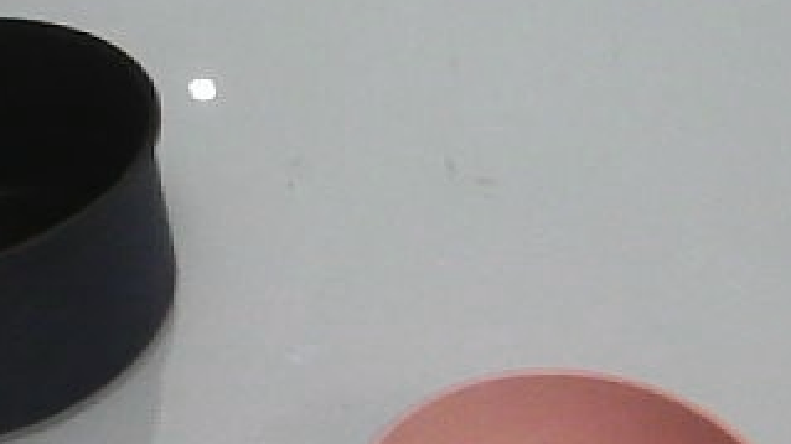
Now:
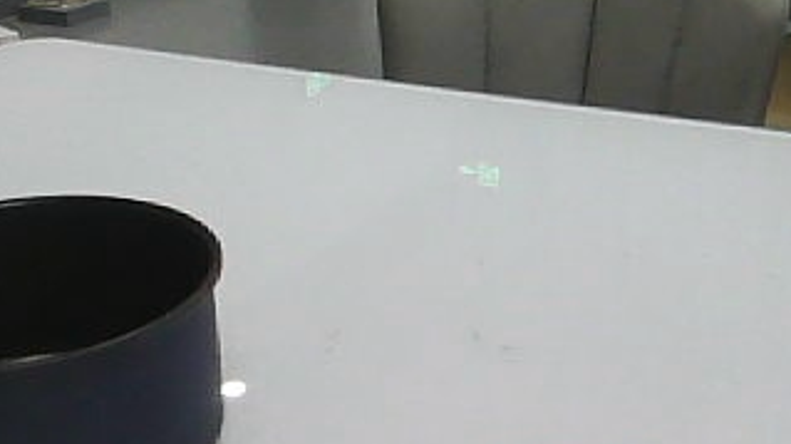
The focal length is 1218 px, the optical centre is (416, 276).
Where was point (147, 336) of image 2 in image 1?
[81, 228]
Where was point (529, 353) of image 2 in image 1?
[505, 183]
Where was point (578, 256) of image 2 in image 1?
[561, 52]
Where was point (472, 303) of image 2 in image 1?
[444, 117]
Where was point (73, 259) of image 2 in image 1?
out of view
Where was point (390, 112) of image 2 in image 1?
out of view
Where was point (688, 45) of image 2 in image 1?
out of view
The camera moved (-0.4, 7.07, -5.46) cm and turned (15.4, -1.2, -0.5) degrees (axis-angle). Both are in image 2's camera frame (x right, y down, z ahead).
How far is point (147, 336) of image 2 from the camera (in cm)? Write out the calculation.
Match in image 1: (81, 228)
Lens distortion: small
With the camera's turn undone = (81, 228) rotated by (-15.4, 1.2, 0.5) degrees = (99, 557)
Parallax in y = 557 - 336 = 221 px
Pixels from centre = 557 - 276 = 281 px
Depth = (focal length * move down - pixels from centre * move ahead) / parallax = (1218 * 7.07 - 281 * (-5.46)) / 221 = (8611.26 - (-1534.26)) / 221 = 10145.52 / 221 = 45.9 cm
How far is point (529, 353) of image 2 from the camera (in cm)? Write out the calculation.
Match in image 1: (505, 183)
Lens distortion: small
With the camera's turn undone = (505, 183) rotated by (-15.4, 1.2, 0.5) degrees = (532, 515)
Parallax in y = 515 - 353 = 162 px
Pixels from centre = 515 - 276 = 239 px
Depth = (focal length * move down - pixels from centre * move ahead) / parallax = (1218 * 7.07 - 239 * (-5.46)) / 162 = (8611.26 - (-1304.94)) / 162 = 9916.2 / 162 = 61.2 cm
